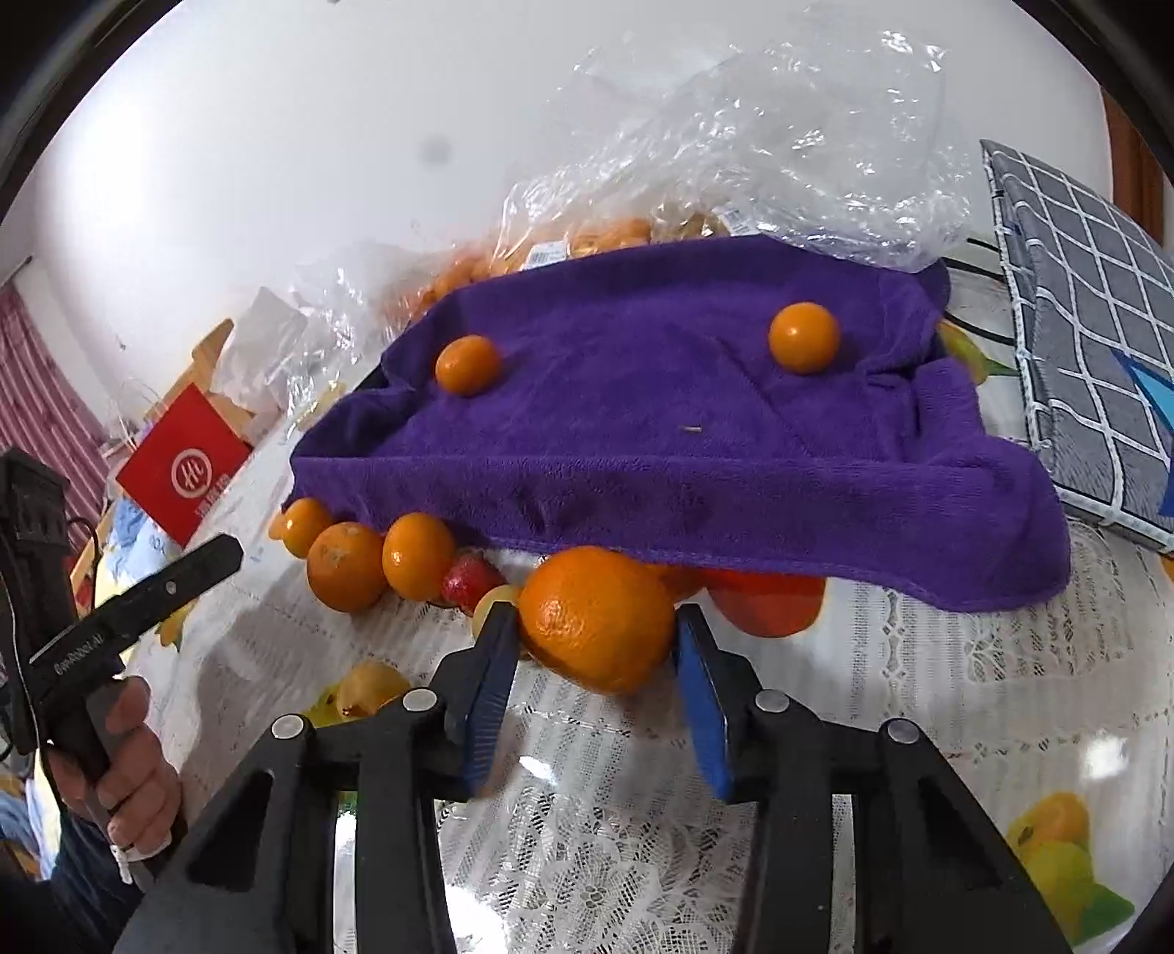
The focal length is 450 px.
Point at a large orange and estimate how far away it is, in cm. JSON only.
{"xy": [596, 614], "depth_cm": 10.6}
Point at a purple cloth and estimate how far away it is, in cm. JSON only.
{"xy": [866, 468], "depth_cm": 10.4}
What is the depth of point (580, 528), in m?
0.16
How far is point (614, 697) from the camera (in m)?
0.13
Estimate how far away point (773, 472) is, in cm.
11.5
